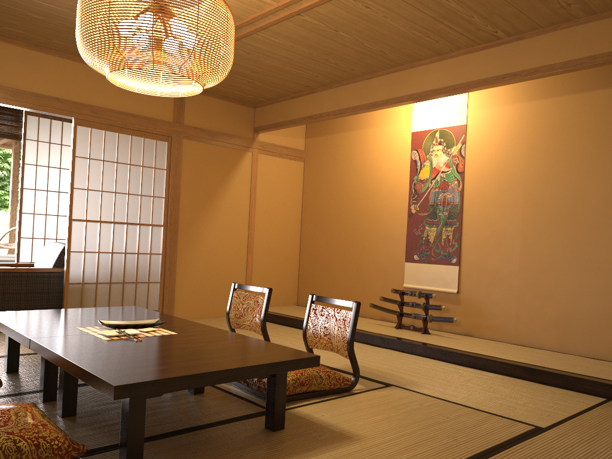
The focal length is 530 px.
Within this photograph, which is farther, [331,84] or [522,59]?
[331,84]

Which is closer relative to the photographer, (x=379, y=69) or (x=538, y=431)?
(x=538, y=431)

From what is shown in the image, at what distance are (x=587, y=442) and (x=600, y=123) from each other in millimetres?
2745

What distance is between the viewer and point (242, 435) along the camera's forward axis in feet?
7.85

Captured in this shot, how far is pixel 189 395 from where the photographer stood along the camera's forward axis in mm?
2960

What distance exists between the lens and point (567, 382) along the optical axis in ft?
11.6

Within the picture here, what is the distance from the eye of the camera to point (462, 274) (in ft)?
16.7

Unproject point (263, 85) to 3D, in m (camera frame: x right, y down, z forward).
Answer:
(-0.44, -1.60, 5.49)

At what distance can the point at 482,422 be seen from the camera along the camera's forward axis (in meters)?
2.76

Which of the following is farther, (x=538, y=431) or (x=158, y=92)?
(x=158, y=92)

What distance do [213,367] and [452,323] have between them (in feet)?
11.4

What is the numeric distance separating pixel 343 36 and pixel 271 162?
2.56m

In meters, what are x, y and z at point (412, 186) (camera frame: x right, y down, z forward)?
(1.11, -0.57, 5.56)

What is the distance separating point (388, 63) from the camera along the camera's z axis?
15.3 ft

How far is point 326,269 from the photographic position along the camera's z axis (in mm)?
6446

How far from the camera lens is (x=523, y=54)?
3.88m

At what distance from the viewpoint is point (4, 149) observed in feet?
58.6

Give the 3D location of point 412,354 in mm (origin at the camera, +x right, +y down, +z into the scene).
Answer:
(889, 960, 4440)

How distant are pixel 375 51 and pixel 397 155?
1.56m

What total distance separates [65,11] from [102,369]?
303 cm

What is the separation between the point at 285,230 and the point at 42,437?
4861mm

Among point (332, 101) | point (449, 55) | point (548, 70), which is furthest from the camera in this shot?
point (332, 101)

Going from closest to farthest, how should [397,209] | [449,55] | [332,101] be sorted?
1. [449,55]
2. [332,101]
3. [397,209]
